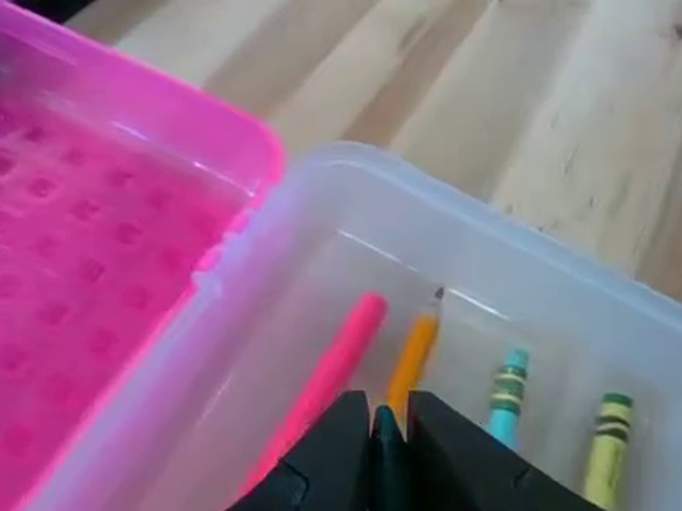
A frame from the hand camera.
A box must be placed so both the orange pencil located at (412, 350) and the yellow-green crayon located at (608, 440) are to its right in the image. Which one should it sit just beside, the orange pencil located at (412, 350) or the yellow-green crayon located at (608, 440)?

the orange pencil

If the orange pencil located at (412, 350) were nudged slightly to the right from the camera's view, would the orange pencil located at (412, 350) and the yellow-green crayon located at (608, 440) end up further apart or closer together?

closer together

